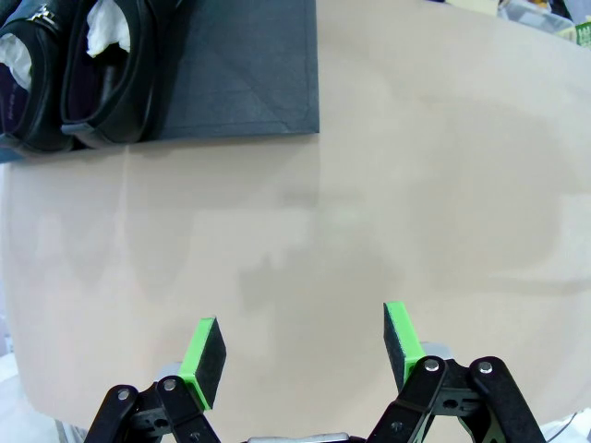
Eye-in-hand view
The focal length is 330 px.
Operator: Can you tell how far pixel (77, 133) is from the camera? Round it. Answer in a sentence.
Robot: The image puts pixel (77, 133) at a depth of 20cm.
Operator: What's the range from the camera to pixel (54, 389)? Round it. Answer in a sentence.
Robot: The estimated depth of pixel (54, 389) from the camera is 36cm.
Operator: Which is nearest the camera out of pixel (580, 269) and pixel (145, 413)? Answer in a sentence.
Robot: Looking at pixel (580, 269) and pixel (145, 413), what sits nearer the lens is pixel (145, 413).
